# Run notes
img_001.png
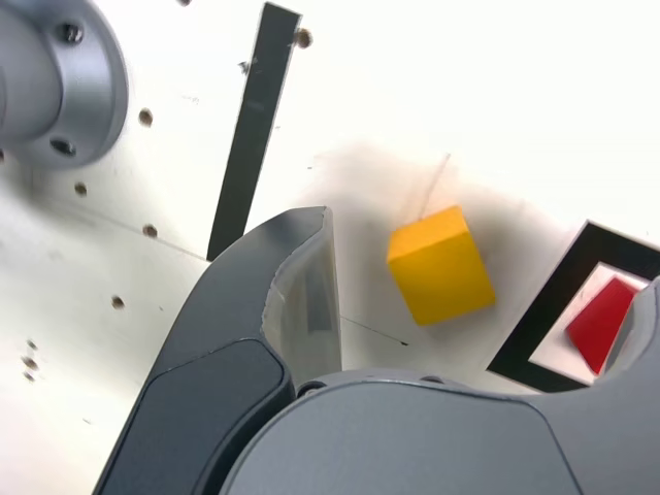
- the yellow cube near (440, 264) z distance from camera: 18.5 centimeters
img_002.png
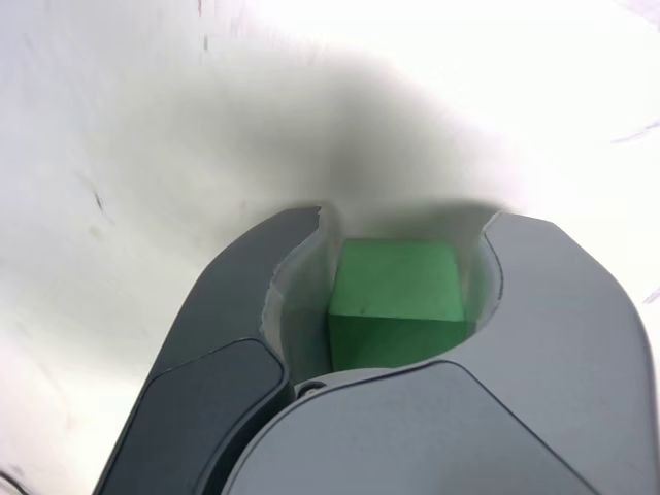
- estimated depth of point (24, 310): 21.1 centimeters
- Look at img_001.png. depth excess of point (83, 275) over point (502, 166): 8.0 centimeters
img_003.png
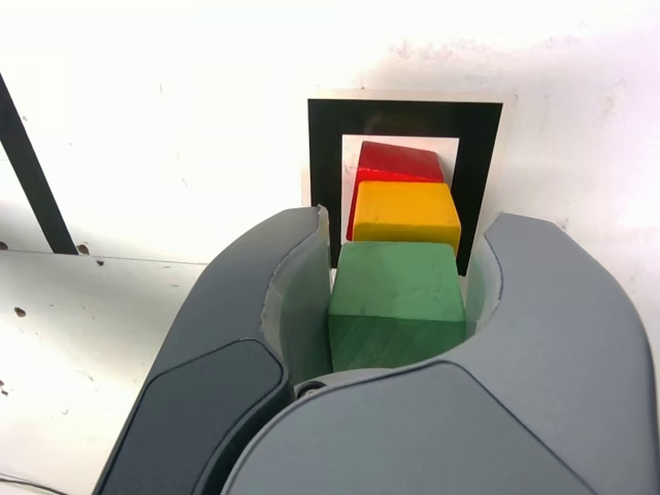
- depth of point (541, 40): 17.9 centimeters
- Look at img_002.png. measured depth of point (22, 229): 18.3 centimeters
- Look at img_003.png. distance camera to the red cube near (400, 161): 19.7 centimeters
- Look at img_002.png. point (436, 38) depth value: 12.3 centimeters
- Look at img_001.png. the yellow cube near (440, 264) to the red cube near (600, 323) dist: 11.0 centimeters
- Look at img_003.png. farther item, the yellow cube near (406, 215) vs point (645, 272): point (645, 272)
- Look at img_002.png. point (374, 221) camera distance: 15.7 centimeters
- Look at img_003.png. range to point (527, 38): 18.0 centimeters
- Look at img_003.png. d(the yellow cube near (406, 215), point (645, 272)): 17.9 centimeters
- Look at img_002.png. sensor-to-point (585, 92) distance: 12.5 centimeters
